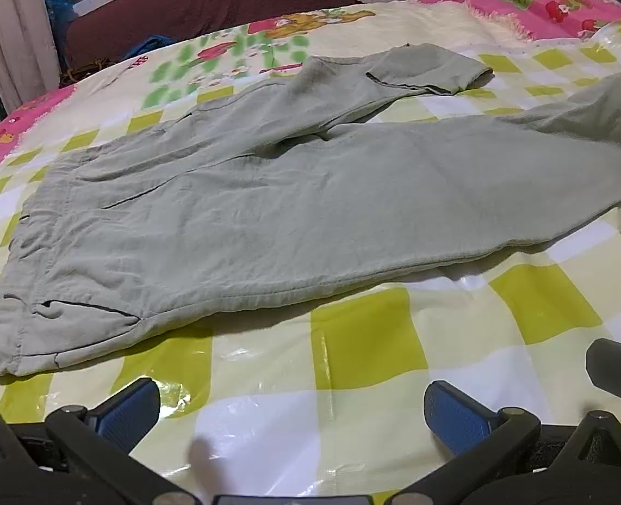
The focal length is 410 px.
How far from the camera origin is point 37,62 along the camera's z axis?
169.0cm

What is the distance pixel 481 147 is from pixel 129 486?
1.139 ft

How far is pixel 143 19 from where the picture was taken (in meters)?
1.76

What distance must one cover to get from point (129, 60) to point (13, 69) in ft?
4.48

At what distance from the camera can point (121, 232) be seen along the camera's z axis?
0.946 feet

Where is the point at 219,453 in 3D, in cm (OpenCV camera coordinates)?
(-3.8, 8.6, 15.6)

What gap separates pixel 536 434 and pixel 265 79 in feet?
1.73

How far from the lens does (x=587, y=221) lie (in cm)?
23.3

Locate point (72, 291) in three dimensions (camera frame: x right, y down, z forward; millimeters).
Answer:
(-162, 24, 242)

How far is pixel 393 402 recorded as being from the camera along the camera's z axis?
0.17 meters

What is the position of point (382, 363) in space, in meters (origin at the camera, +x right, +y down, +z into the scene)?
(0.034, 0.051, 0.183)

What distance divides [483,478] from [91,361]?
21.6cm

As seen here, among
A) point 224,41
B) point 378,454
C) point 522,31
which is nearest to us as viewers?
point 378,454

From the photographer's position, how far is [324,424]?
0.16 metres

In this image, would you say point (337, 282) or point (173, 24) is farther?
point (173, 24)

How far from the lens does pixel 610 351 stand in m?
0.11

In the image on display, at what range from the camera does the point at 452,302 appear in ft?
0.68

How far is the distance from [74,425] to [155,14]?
7.383ft

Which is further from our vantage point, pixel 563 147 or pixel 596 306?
pixel 563 147

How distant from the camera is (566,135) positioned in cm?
31.6

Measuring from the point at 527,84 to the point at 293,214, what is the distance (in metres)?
0.41

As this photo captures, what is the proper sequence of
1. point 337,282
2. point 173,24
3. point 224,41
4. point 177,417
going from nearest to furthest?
point 177,417 → point 337,282 → point 224,41 → point 173,24
